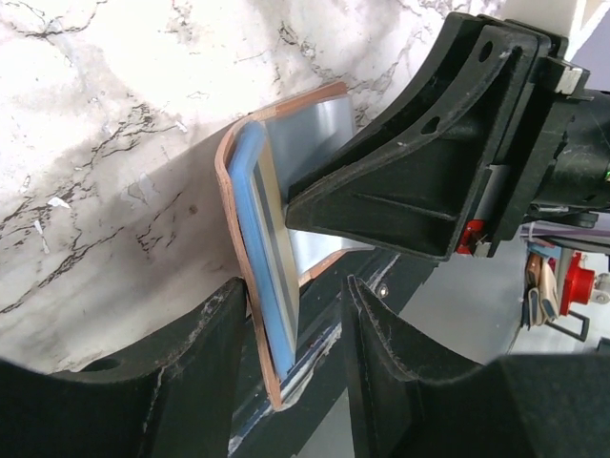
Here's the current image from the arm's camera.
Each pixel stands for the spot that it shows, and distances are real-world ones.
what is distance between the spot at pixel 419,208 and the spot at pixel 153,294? 12.3cm
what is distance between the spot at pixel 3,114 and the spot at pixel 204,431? 10.9cm
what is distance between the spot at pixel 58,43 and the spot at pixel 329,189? 11.3cm
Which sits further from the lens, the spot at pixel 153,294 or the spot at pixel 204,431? The spot at pixel 153,294
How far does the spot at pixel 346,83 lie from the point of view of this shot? 24.9cm
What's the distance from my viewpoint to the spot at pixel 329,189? 18.9cm
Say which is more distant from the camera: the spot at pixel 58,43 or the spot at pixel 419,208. The spot at pixel 419,208
